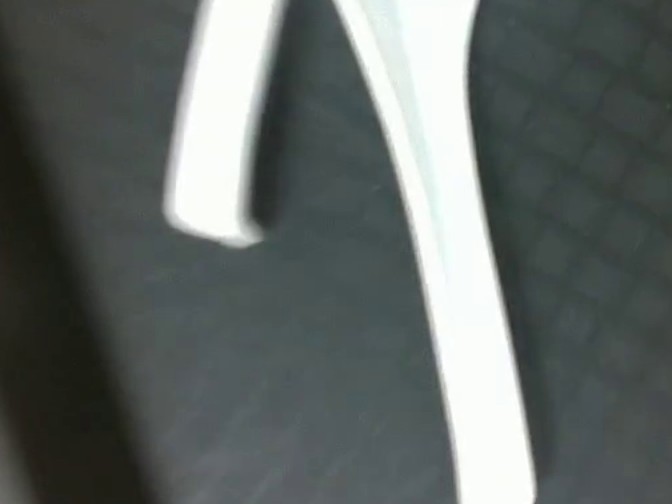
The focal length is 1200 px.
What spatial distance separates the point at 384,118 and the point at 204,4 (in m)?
0.042

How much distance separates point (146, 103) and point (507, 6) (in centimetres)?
7.2

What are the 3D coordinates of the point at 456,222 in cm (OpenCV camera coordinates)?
(2.3, -0.6, 22.5)

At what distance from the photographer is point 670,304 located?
9.06 inches

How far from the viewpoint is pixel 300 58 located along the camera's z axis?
0.754 feet

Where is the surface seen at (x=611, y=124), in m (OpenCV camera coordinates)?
(0.053, -0.025, 0.229)

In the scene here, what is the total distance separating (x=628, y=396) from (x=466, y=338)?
35 mm

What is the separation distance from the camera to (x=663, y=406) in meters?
0.232

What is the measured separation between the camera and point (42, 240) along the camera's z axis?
24.0 centimetres

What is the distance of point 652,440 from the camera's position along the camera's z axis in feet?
0.764

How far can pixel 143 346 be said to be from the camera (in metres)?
0.240

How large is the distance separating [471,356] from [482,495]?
28mm

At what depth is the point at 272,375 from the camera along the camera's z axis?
23.8 cm

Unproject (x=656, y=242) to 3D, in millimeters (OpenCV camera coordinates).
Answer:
(62, -2, 229)

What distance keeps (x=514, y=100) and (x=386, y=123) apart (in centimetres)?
2.5

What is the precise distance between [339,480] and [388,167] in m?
0.062

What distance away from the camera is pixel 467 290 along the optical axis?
0.228m

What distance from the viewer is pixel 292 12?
22.7cm
